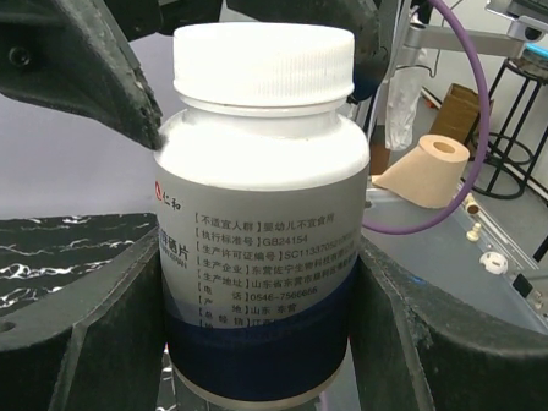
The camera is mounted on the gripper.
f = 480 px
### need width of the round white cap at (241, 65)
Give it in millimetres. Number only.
17

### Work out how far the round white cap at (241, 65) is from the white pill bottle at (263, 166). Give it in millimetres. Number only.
19

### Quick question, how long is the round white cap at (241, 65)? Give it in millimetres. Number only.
37

